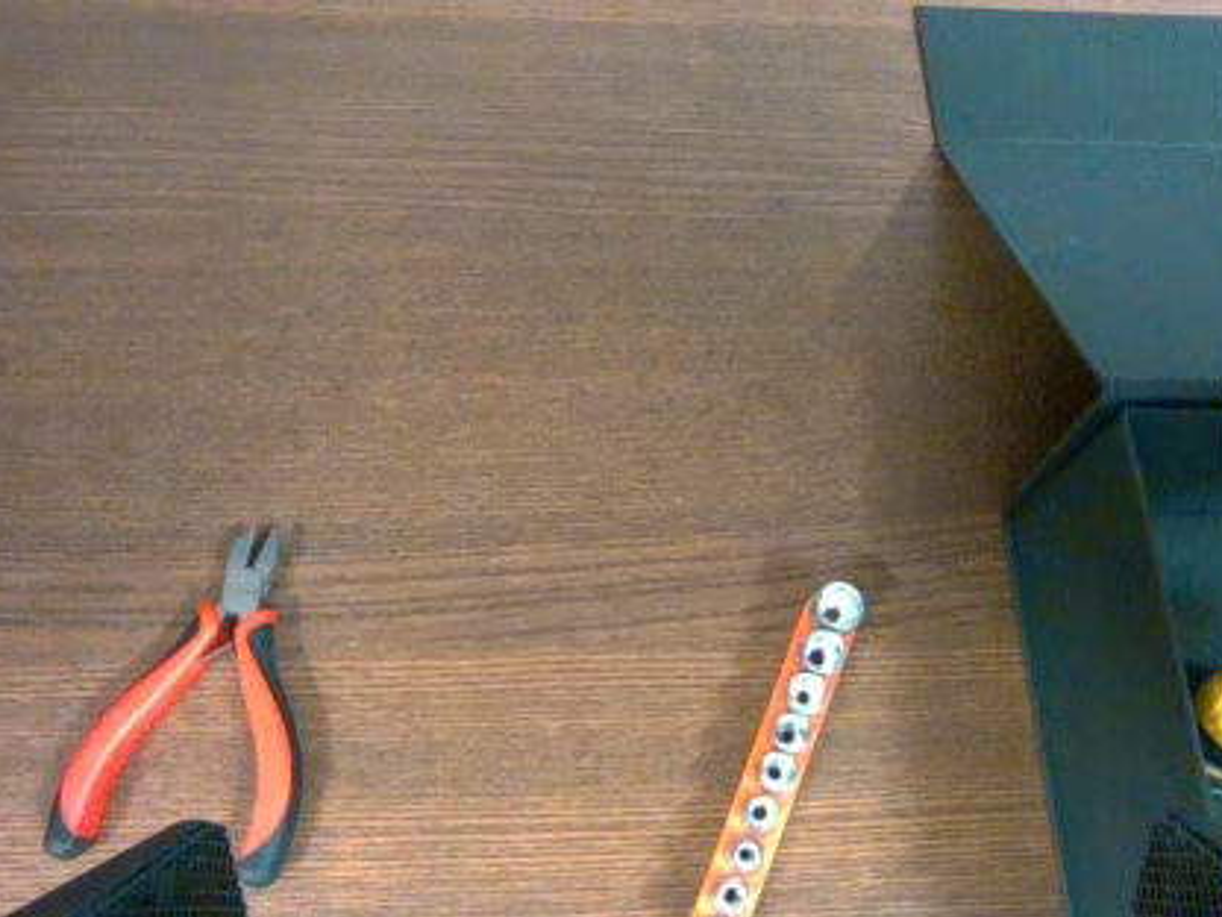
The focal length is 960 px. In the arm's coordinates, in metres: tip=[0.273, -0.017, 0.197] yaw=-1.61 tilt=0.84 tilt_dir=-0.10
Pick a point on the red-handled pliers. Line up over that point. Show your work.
Red-handled pliers: pixel (233, 618)
Where the gripper would land: (647, 897)
Gap right in the image ≈ -0.130 m
Gap up in the image ≈ 0.080 m
Image right, in the arm's axes = (cos(yaw), sin(yaw)) = (cos(-1.61), sin(-1.61)) = (-0.039, -0.999)
Image up, in the arm's axes = (-sin(yaw), cos(yaw)) = (0.999, -0.039)
Move = gap right · image right + gap up · image up = -0.130 · (-0.039, -0.999) + 0.080 · (0.999, -0.039) = (0.085, 0.127) m
Goal = tip + move = (0.273, -0.017) + (0.085, 0.127) = (0.358, 0.110) m
Distance to move = √(0.085² + 0.127²) = 0.153 m
Lined up before the move (within 0.02 m)? 0.153 ≥ 0.02, so no
